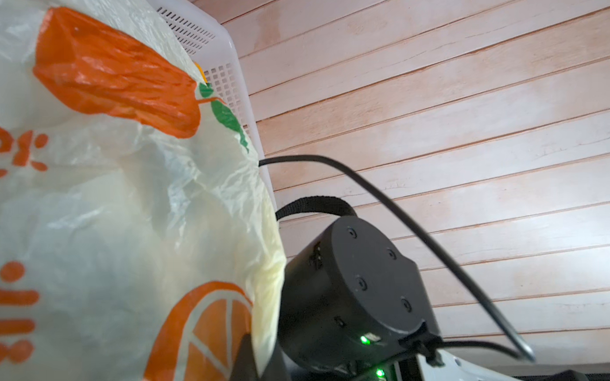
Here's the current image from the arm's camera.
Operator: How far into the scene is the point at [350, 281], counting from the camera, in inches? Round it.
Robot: 6
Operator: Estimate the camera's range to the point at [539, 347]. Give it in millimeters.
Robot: 652
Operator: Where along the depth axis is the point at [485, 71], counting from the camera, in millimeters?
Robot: 540
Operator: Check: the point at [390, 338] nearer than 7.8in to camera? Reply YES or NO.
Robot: YES
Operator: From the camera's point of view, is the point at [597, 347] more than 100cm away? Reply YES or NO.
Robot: NO
